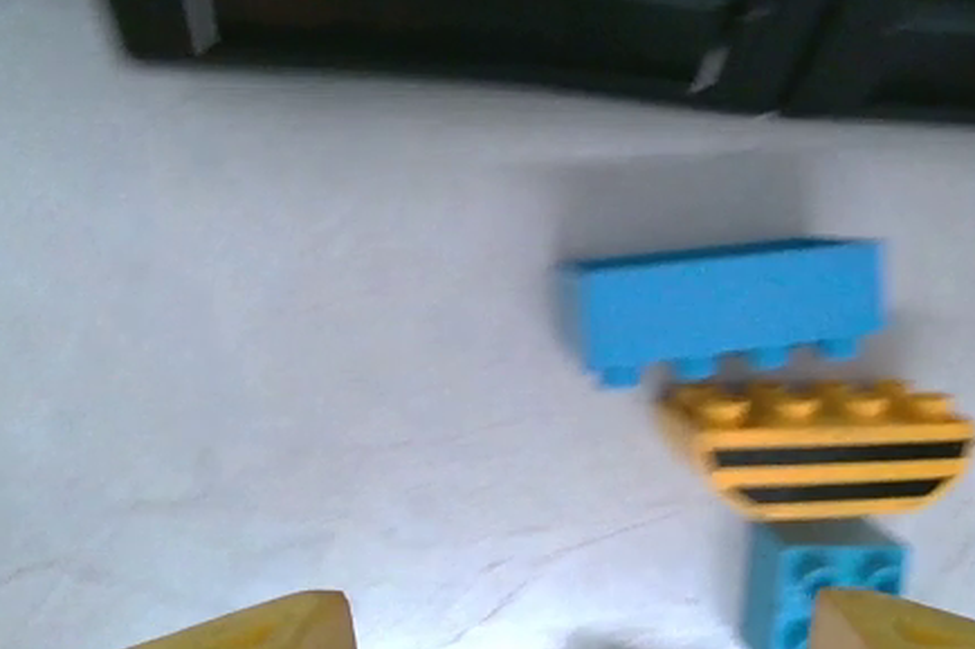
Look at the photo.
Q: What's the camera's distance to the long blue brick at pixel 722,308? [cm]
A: 17.5
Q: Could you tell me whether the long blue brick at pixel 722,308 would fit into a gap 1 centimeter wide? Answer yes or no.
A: No.
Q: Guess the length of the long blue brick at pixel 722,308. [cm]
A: 6.6
